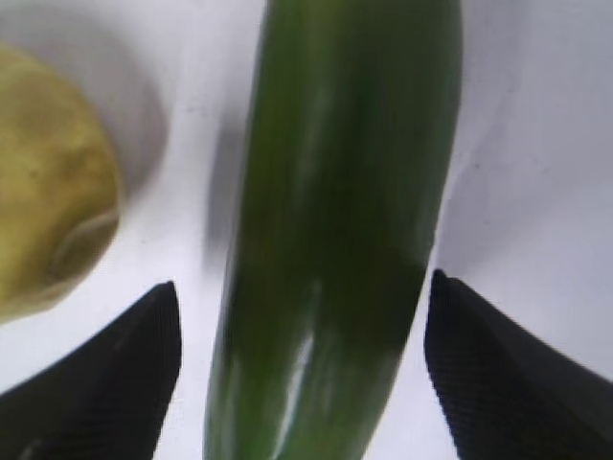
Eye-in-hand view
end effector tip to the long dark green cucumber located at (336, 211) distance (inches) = 1.5
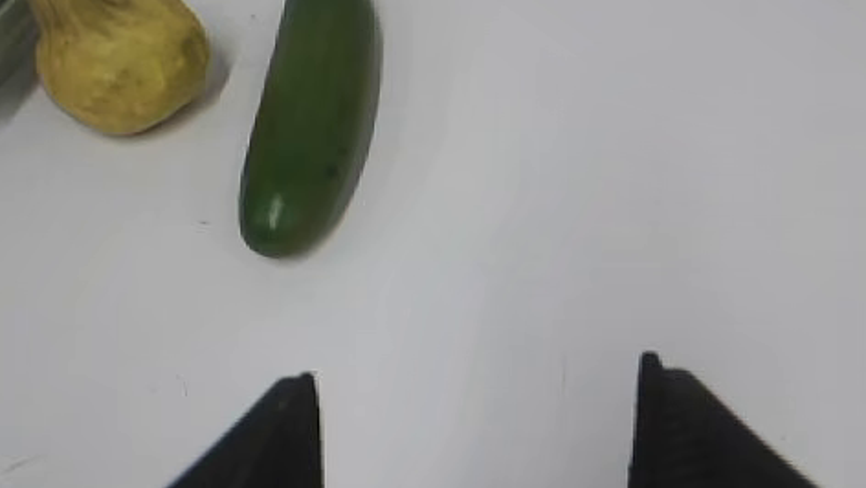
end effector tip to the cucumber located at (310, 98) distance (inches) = 12.0
